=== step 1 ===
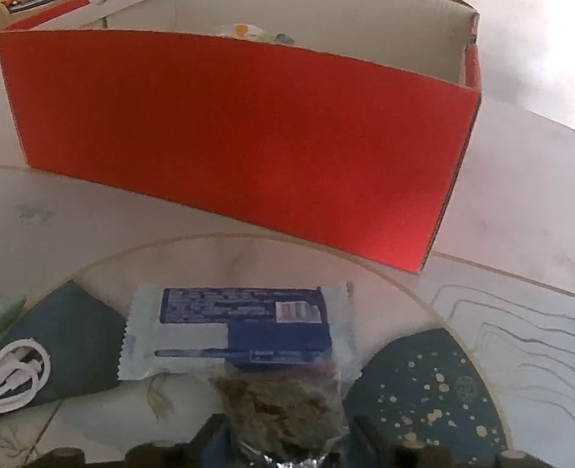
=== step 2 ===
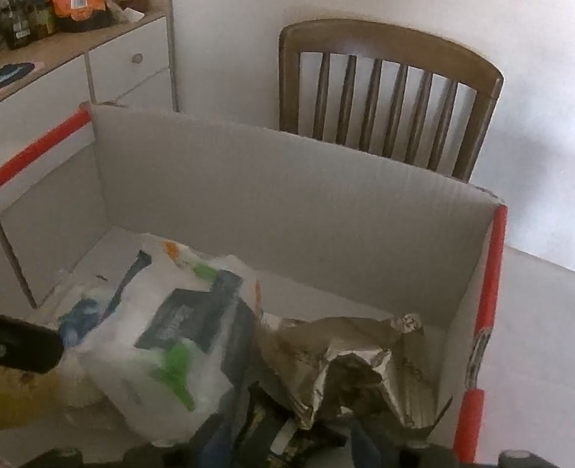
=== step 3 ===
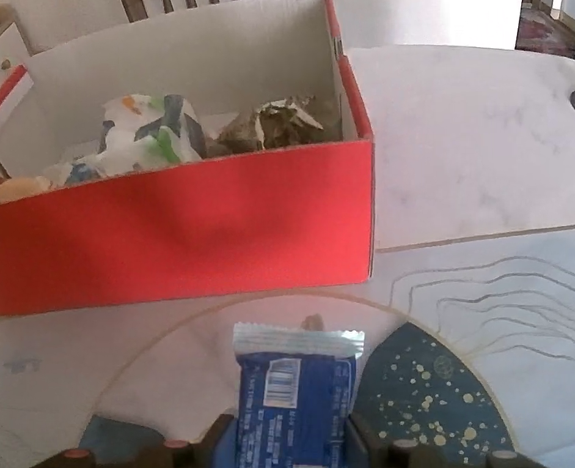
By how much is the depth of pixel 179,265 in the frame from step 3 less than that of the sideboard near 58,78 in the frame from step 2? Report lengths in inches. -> 17.3 in
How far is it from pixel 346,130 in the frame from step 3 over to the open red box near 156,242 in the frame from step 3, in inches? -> 5.1 in
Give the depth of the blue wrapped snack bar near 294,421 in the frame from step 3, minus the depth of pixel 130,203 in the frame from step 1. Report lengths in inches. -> -5.3 in
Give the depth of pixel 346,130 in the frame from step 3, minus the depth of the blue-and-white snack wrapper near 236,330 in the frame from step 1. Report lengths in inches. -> 3.5 in
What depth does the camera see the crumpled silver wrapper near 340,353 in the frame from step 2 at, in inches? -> 8.0 in
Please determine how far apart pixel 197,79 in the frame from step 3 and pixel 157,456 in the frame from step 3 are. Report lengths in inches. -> 13.9 in
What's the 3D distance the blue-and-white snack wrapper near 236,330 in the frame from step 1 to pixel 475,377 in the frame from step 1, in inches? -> 4.4 in
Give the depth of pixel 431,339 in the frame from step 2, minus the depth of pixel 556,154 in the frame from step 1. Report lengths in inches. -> -4.1 in
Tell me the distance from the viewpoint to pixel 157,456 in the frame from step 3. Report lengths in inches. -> 3.3 in
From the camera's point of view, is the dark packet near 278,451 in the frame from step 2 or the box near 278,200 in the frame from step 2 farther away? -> The box
